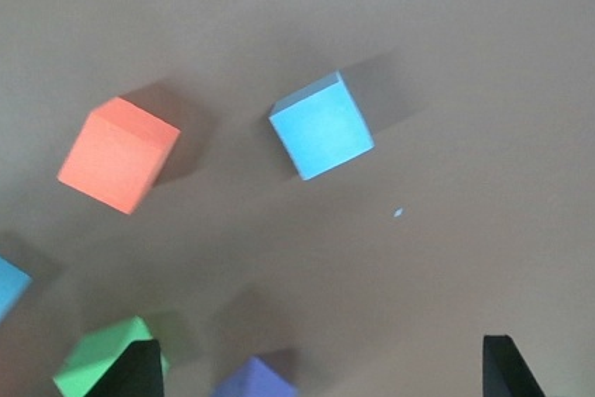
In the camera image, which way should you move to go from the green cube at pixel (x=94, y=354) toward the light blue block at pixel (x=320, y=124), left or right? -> right
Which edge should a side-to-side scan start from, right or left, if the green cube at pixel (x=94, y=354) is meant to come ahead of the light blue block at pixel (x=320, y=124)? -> left
